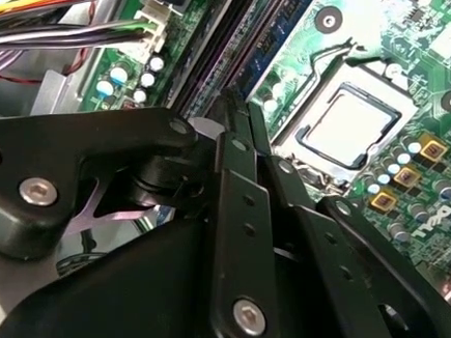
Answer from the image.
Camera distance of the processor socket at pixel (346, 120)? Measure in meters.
0.197 meters
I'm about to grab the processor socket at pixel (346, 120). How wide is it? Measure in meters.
0.054 meters
